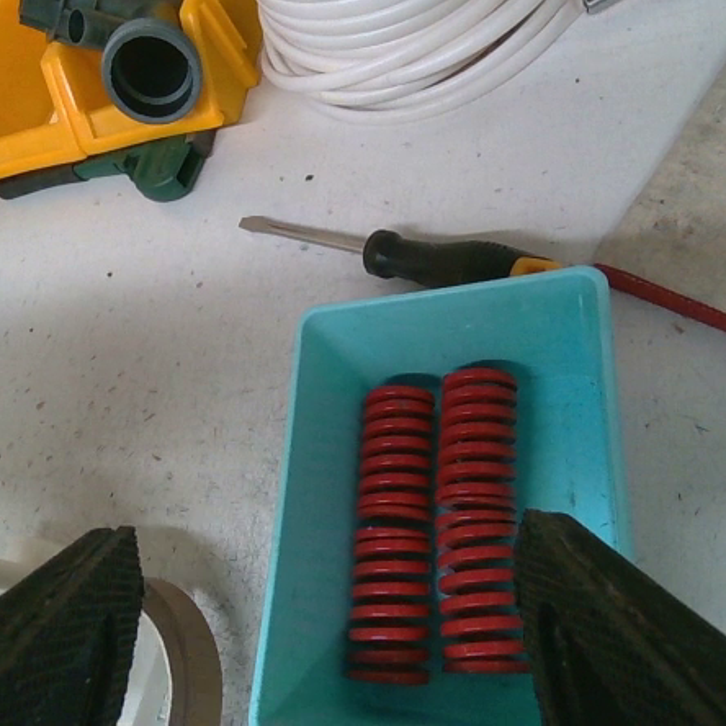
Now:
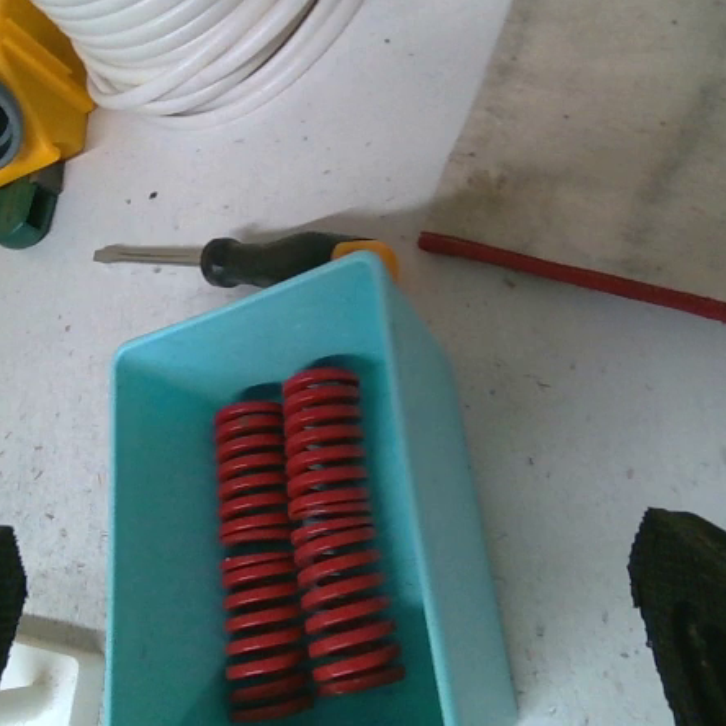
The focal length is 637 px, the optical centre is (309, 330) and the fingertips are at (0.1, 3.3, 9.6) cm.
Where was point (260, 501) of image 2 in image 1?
[406, 480]
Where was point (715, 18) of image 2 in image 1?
out of view
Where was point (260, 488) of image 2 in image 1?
[407, 468]
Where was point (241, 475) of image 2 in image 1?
[389, 452]
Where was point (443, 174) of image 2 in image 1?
[627, 214]
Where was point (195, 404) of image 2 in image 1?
[352, 379]
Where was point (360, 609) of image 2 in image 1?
[495, 598]
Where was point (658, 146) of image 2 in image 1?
out of view
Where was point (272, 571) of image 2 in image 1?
[407, 547]
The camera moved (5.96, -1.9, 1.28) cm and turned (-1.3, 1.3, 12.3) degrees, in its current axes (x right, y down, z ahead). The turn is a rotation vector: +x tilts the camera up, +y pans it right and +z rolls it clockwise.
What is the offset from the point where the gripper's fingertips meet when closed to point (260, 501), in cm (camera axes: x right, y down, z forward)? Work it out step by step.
In image 1: (406, 480)
Lens distortion: small
With the camera's turn undone = (406, 480) rotated by (1.3, -1.3, -12.3) degrees = (419, 442)
Disparity in x = 419 - 260 = 159 px
Pixels from centre = 419 - 309 = 110 px
Depth = (focal length * move right - pixels from centre * move ahead) / disparity = (637 * 5.96 - 110 * 1.28) / 159 = (3796.52 - 140.8) / 159 = 3655.72 / 159 = 23.0 cm
Right of the camera = (x - centre x) * depth / focal length = (260 - 309) * 23.0 / 637 = -1.8 cm
Down from the camera = (y - centre y) * depth / focal length = (501 - 330) * 23.0 / 637 = 6.2 cm
From the fingertips = (right, down, depth) - fingertips = (-1.8, 6.2, 23.0) - (0.1, 3.3, 9.6) = (-1.9, 2.9, 13.4) cm
Would the fingertips close on that exact spot? no
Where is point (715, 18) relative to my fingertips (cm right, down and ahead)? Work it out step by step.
In image 1: out of view, so can't triangulate
Depth by eye ≈ 20.5 cm
Right of the camera ≈ 13.3 cm
Down from the camera ≈ -10.2 cm
From the fingertips = (right, down, depth) - fingertips = (13.3, -10.2, 20.5) - (0.1, 3.3, 9.6) = (13.2, -13.5, 10.9) cm
Would the fingertips close on that exact spot? no
